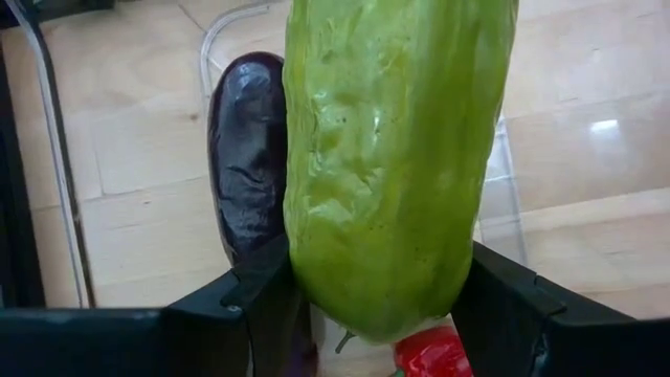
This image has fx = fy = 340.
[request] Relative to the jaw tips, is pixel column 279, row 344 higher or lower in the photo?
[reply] Lower.
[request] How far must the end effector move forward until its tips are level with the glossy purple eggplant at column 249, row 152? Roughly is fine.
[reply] Around 4 cm.
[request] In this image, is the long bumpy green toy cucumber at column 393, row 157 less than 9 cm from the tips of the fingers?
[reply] Yes.
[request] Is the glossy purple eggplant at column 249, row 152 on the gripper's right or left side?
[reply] Left.
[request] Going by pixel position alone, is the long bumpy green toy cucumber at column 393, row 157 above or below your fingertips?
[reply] Above.
